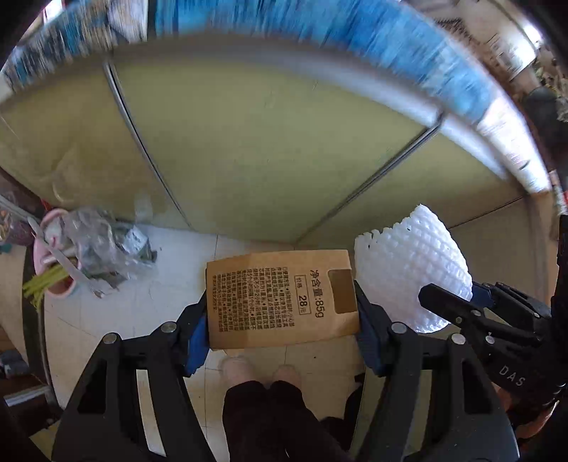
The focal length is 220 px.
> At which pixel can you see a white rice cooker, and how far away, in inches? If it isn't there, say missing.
missing
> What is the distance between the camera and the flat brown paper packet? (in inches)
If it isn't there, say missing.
3.3
